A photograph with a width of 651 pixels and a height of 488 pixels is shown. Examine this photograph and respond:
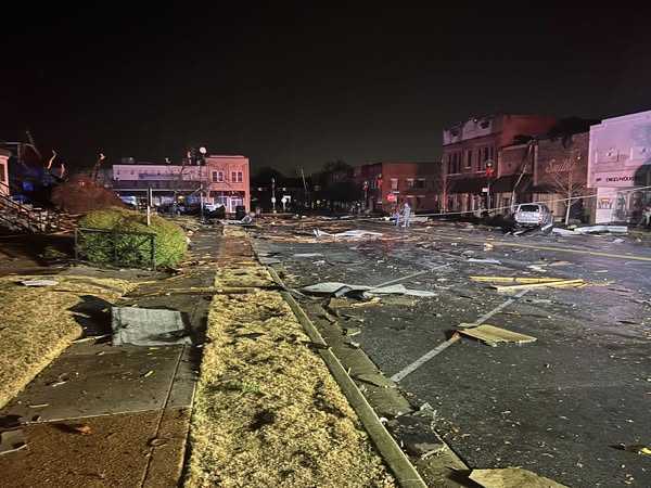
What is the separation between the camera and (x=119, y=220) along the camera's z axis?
43.2 feet

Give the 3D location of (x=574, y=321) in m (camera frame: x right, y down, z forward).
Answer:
(4.14, 1.29, 8.53)

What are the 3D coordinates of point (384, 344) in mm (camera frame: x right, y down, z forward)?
(824, 1399, 7156)

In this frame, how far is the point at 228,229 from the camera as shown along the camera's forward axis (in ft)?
113

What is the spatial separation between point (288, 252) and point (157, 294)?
33.8 feet

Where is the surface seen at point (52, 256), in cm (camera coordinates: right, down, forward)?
(-712, 33, 1340)

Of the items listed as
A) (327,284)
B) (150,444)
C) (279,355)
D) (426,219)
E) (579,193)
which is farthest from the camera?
(426,219)

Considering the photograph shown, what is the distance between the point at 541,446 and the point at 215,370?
3.26m

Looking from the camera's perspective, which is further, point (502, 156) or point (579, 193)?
point (502, 156)

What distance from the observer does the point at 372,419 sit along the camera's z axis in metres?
4.45

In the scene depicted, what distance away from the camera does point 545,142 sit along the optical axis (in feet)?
141

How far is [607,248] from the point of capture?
2183 centimetres

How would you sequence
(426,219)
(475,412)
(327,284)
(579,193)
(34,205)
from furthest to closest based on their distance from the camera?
(426,219)
(579,193)
(34,205)
(327,284)
(475,412)

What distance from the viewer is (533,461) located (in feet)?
12.9

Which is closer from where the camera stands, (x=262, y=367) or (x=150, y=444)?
(x=150, y=444)

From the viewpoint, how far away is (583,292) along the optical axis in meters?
11.3

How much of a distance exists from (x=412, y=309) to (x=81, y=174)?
22622 mm

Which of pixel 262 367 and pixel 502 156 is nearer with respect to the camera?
pixel 262 367

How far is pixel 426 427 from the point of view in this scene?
452 cm

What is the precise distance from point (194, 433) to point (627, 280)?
1249 centimetres

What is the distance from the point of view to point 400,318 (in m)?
8.70

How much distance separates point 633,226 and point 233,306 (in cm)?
3326

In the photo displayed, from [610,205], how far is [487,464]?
1485 inches
